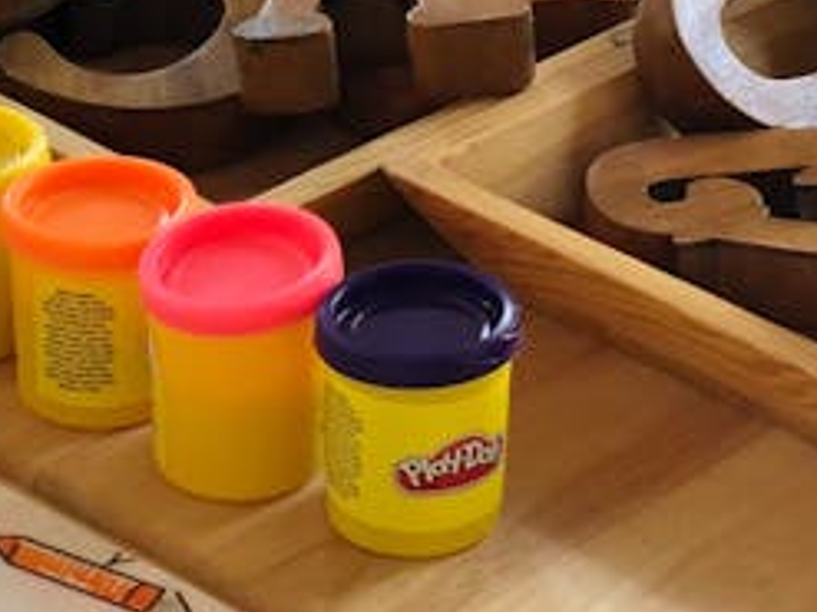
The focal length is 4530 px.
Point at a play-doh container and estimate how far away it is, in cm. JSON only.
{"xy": [236, 345], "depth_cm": 141.2}
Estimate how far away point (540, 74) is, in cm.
159.5
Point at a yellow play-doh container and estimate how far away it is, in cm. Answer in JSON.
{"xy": [415, 405], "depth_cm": 137.9}
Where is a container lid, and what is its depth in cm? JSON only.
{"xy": [418, 325], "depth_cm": 140.6}
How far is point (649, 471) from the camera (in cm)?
145.7
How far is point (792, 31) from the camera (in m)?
1.660
